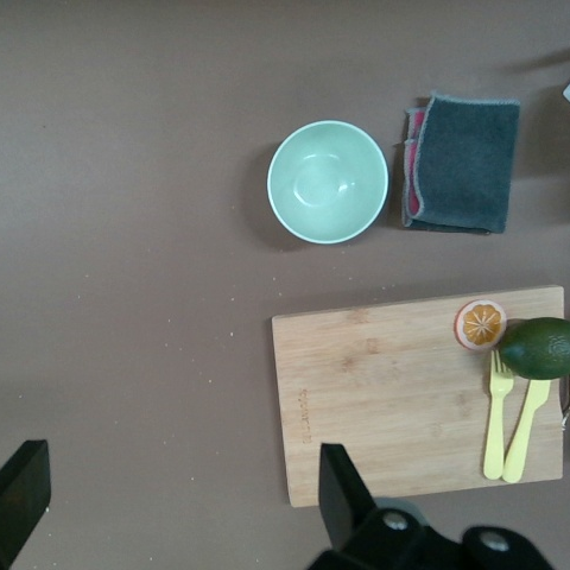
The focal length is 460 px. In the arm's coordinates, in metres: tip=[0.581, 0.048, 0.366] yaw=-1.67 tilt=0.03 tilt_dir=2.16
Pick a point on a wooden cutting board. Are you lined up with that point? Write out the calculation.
Wooden cutting board: at (378, 380)
Where the gripper would land: (213, 297)
Error right in the picture ≈ 0.188 m
Error up in the picture ≈ -0.097 m
Picture right, in the arm's axes = (cos(yaw), sin(yaw)) = (cos(-1.67), sin(-1.67)) = (-0.099, -0.995)
Picture up, in the arm's axes = (-sin(yaw), cos(yaw)) = (0.995, -0.099)
Move = error right · picture right + error up · picture up = 0.188 · (-0.099, -0.995) + (-0.097) · (0.995, -0.099) = (-0.115, -0.177) m
Target = tip + move = (0.581, 0.048) + (-0.115, -0.177) = (0.466, -0.129) m
Length of the move = √((-0.115)² + (-0.177)²) = 0.211 m
Lined up (within 0.02 m)? 0.211 ≥ 0.02, so no
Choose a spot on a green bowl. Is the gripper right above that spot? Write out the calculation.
Green bowl: at (328, 171)
Where the gripper would land: (213, 297)
Error right in the picture ≈ 0.124 m
Error up in the picture ≈ 0.136 m
Picture right, in the arm's axes = (cos(yaw), sin(yaw)) = (cos(-1.67), sin(-1.67)) = (-0.099, -0.995)
Picture up, in the arm's axes = (-sin(yaw), cos(yaw)) = (0.995, -0.099)
Move = error right · picture right + error up · picture up = 0.124 · (-0.099, -0.995) + 0.136 · (0.995, -0.099) = (0.123, -0.137) m
Target = tip + move = (0.581, 0.048) + (0.123, -0.137) = (0.704, -0.089) m
Length of the move = √(0.123² + (-0.137)²) = 0.184 m
Lined up (within 0.02 m)? 0.184 ≥ 0.02, so no
